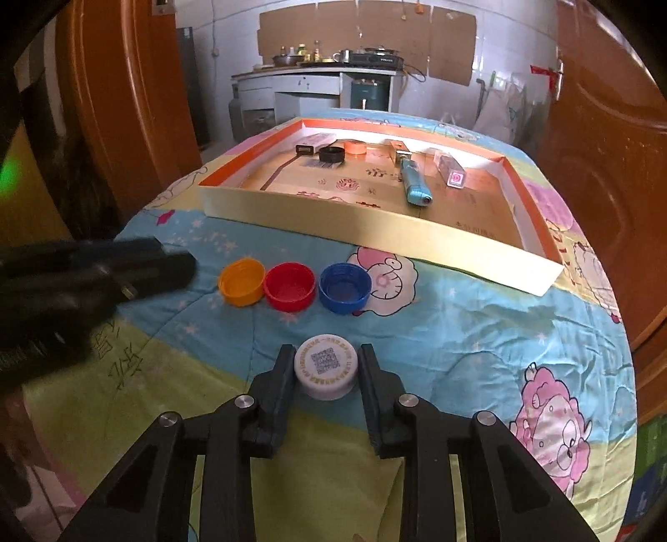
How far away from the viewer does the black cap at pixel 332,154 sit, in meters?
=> 0.254m
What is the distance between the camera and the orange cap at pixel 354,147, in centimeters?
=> 29.0cm
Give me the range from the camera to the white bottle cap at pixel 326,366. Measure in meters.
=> 0.110m
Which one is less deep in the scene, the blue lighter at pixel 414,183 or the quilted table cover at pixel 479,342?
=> the quilted table cover
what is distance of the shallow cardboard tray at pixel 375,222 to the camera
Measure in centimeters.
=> 16.2cm
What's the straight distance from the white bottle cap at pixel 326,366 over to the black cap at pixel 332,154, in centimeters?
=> 22.9cm
